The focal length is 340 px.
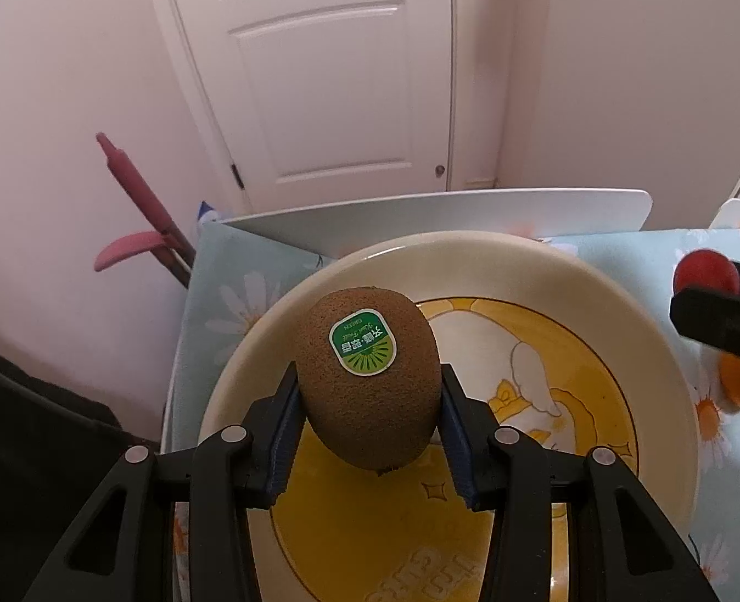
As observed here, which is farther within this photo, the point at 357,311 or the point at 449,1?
the point at 449,1

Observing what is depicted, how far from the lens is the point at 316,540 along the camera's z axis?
10.6 cm

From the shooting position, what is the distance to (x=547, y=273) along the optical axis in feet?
0.455

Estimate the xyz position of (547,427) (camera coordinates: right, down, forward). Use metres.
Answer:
(0.075, 0.055, 0.123)

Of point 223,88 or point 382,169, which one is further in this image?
point 382,169

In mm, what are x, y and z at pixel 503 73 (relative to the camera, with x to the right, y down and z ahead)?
(411, -689, 802)

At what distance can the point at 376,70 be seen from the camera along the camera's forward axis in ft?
2.643

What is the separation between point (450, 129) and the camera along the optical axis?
38.94 inches

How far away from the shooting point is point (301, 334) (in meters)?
0.106

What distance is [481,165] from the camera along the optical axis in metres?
1.117

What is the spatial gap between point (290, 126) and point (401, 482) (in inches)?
42.14

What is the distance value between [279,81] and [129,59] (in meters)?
0.452

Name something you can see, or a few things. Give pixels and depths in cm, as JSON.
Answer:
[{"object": "brown kiwi", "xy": [368, 382], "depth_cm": 9.0}]

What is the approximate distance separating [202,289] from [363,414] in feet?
0.290

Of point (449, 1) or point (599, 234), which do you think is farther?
point (449, 1)

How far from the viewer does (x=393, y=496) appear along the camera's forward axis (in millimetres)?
116

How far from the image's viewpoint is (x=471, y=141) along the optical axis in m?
1.030

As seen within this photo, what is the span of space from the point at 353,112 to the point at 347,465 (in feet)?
3.377
